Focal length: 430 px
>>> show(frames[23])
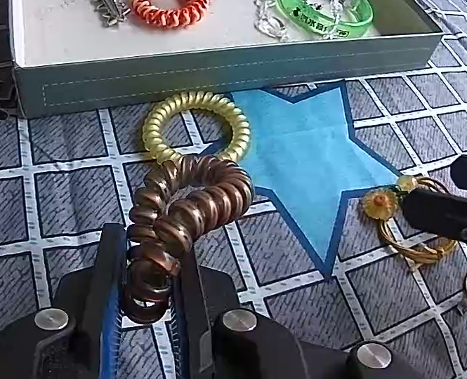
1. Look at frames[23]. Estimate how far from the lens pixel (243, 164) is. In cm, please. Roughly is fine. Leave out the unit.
22
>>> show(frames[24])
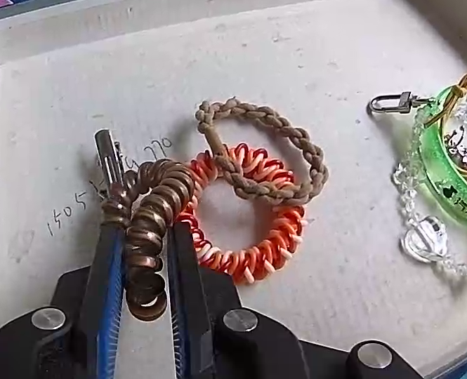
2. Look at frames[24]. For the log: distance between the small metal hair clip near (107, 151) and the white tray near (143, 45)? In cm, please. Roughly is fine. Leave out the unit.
8
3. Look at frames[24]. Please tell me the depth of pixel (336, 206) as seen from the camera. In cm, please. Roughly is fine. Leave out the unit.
17
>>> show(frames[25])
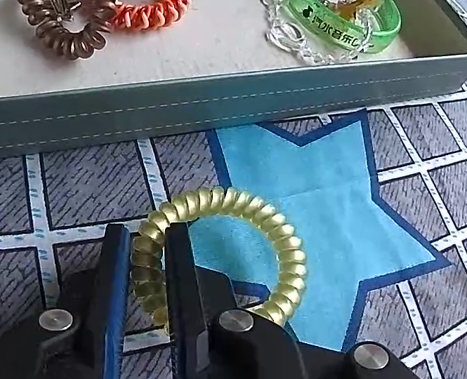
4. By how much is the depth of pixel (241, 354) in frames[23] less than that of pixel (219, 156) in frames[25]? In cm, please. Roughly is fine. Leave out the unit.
9
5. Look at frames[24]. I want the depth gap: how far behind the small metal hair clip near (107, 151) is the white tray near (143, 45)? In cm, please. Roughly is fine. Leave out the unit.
5
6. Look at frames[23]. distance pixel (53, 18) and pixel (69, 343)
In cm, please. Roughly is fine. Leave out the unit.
24
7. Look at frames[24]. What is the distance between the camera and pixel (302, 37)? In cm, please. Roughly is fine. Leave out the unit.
23
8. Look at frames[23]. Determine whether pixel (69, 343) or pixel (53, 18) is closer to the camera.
pixel (69, 343)
